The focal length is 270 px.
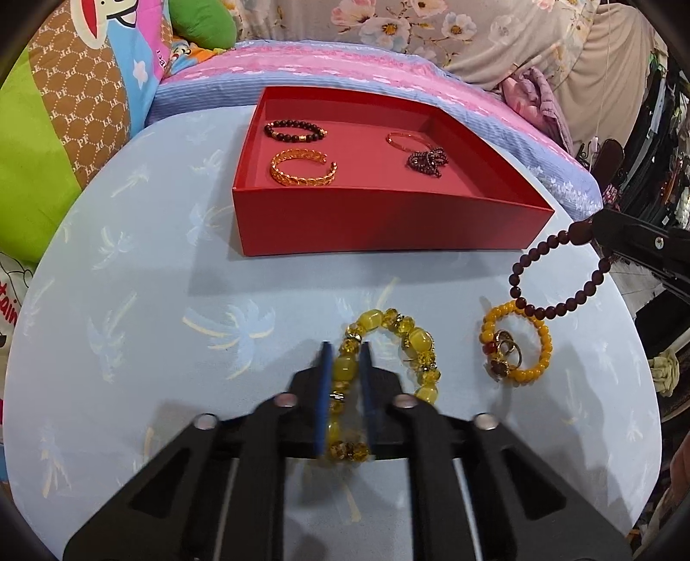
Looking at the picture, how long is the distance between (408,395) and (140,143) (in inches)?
15.25

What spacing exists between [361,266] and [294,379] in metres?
0.088

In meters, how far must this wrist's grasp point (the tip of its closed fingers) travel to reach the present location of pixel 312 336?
0.017

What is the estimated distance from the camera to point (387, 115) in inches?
12.00

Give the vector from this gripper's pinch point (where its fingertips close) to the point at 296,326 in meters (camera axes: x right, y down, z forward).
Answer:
(-0.025, -0.011, 0.003)

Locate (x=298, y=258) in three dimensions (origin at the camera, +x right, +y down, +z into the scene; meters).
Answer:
(-0.028, -0.013, 0.159)

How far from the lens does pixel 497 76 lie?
0.813m

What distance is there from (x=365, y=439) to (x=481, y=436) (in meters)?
0.062

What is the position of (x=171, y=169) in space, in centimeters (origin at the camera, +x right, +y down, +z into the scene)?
(-16.7, -10.7, 20.0)

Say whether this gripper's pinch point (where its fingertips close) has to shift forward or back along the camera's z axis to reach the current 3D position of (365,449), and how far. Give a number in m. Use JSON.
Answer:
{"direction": "back", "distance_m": 0.031}

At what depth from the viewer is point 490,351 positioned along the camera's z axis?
140 mm

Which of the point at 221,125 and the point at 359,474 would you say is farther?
the point at 221,125

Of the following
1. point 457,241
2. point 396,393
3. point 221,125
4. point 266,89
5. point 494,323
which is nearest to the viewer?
point 396,393

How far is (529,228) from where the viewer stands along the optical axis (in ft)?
0.587

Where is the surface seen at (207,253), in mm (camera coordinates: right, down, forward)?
(-86, -17, 150)

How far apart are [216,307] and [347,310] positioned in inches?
2.84

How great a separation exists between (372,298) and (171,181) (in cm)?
20.2

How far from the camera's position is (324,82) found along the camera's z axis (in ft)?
1.167

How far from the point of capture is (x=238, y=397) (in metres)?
0.106

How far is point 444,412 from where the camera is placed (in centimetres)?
11.7

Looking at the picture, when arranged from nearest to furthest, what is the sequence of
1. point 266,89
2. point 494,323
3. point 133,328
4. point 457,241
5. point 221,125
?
point 133,328
point 494,323
point 457,241
point 266,89
point 221,125

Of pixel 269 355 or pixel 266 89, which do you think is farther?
pixel 266 89

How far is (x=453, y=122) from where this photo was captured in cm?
27.8

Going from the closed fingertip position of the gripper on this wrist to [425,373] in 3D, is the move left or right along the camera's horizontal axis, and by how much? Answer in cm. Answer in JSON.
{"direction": "right", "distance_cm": 4.2}

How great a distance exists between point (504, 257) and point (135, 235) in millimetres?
294

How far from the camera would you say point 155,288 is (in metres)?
0.128

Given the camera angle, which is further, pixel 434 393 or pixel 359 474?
pixel 434 393
